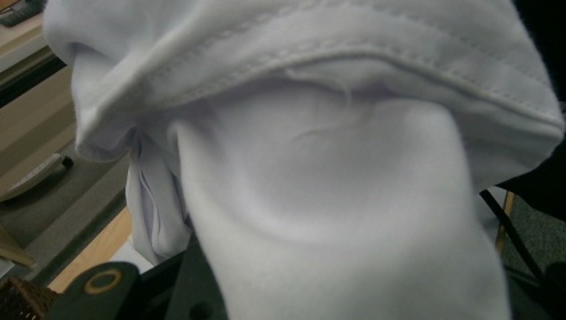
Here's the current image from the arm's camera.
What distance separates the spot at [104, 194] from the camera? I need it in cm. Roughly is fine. 148
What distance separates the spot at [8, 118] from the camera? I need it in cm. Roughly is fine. 110
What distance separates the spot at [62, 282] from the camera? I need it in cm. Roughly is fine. 49
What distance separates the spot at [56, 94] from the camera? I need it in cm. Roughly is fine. 119
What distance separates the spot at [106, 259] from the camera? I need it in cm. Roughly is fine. 50
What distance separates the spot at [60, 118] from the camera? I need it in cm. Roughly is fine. 123
